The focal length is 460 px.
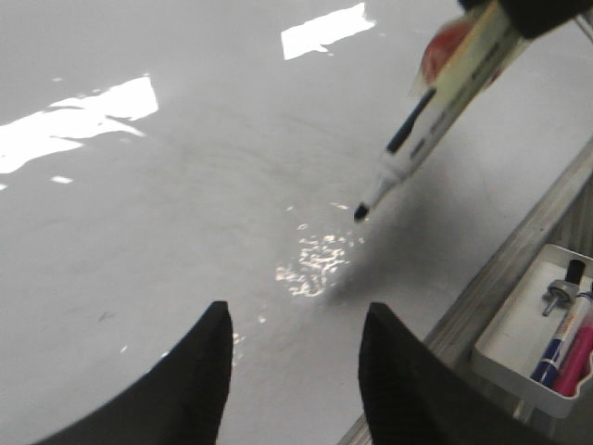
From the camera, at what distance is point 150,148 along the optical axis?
0.674 feet

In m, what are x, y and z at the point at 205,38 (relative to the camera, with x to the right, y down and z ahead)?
(-0.049, -0.089, 0.246)

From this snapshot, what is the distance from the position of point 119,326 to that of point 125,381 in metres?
0.019

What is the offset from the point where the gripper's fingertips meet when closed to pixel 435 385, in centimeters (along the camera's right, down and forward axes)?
(2.4, -0.3, -3.9)

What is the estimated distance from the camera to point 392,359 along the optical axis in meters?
0.086

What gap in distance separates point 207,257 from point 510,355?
35.5 cm

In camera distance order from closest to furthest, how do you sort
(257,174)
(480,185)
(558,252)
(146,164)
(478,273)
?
(146,164) < (257,174) < (478,273) < (480,185) < (558,252)

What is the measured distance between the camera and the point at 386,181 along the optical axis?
0.189 m

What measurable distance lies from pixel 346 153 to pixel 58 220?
153 mm

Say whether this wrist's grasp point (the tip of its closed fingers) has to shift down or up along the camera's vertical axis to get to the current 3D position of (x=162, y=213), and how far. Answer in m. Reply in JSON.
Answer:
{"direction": "up", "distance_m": 0.029}

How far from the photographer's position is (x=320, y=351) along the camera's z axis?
0.681ft

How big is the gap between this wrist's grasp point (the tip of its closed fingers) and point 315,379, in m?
0.096

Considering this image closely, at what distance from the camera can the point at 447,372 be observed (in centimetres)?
8.2

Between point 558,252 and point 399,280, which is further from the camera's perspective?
point 558,252

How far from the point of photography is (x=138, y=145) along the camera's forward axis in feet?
0.668

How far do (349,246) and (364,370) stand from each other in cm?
13.4

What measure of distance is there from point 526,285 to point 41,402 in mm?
496

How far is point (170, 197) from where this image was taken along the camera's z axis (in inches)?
7.92

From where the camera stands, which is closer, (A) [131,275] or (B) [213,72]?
(A) [131,275]

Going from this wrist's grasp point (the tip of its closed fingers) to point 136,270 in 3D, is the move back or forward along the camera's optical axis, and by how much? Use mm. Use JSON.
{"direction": "forward", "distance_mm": 66}

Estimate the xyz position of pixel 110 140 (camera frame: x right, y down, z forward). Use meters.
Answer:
(-0.080, -0.027, 0.198)

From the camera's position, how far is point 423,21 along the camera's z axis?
0.363 metres

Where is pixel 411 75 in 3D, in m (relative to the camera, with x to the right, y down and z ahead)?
(0.082, -0.091, 0.327)

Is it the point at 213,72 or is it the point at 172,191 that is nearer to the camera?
the point at 172,191

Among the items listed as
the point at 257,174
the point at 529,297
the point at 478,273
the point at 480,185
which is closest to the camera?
the point at 257,174

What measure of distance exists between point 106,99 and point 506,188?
26.7 centimetres

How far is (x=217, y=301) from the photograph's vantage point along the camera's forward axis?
10.8 cm
